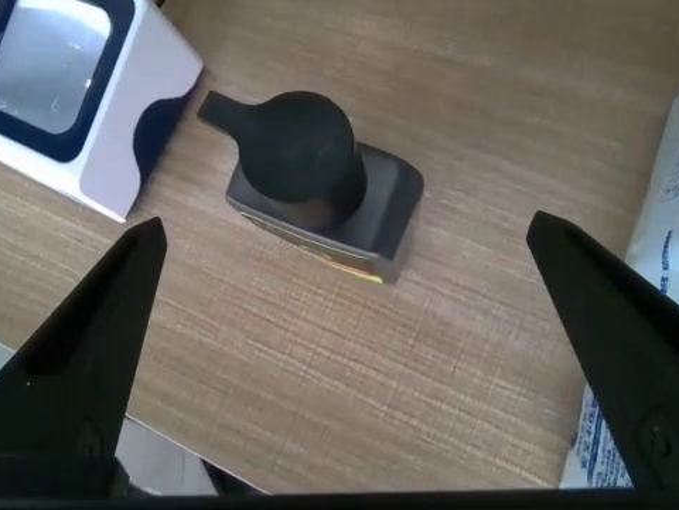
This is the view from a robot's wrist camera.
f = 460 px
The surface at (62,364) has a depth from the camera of 3.1 inches.
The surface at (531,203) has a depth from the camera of 10.1 inches.
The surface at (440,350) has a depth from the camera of 9.9 inches.
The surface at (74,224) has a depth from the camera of 11.4 inches.
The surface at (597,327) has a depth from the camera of 3.7 inches.
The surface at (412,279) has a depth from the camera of 10.2 inches.
